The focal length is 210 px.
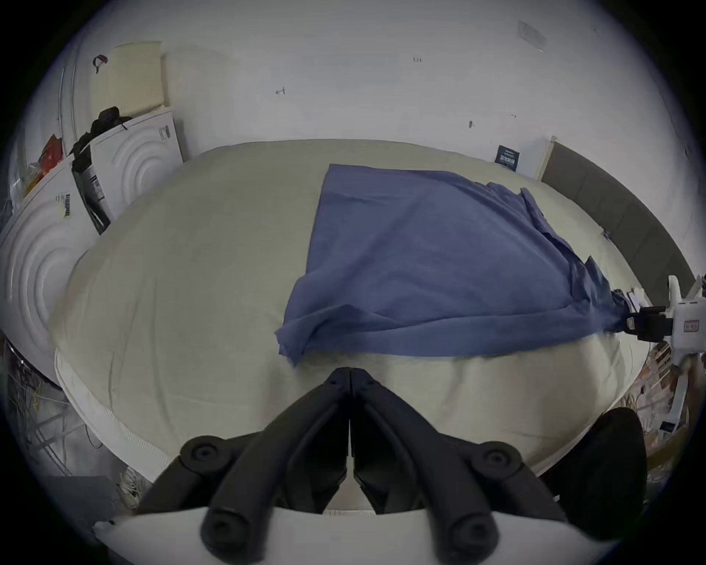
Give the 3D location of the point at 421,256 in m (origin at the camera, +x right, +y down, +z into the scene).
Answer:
(0.091, -0.036, 0.270)

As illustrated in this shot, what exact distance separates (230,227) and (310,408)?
1.061ft

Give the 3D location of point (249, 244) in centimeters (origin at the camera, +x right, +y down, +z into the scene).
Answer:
(-14.6, -5.5, 26.9)

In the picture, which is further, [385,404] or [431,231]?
[431,231]

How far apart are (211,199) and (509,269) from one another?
1.932 feet

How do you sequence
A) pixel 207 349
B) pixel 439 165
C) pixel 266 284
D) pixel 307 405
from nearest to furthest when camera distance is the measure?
pixel 307 405
pixel 207 349
pixel 266 284
pixel 439 165

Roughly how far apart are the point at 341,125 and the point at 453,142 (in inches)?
23.29

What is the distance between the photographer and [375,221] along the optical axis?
0.310 metres

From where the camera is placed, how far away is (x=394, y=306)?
220 mm

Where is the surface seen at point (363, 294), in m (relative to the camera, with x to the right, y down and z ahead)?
(0.011, 0.012, 0.228)

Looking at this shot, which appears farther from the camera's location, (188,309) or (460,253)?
(460,253)

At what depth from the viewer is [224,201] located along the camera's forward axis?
357 mm

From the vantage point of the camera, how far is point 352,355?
0.192 m

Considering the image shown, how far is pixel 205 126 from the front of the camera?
0.733 metres

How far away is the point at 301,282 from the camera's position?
0.228m

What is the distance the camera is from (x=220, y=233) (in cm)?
28.5

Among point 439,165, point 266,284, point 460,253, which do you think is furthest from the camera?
point 439,165

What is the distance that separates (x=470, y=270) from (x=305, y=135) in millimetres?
1023

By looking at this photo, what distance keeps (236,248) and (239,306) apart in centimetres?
10.2

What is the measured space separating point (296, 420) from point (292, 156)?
714mm

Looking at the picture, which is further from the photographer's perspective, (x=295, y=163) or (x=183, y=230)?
(x=295, y=163)

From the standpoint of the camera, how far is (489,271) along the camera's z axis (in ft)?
0.865

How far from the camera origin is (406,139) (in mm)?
877
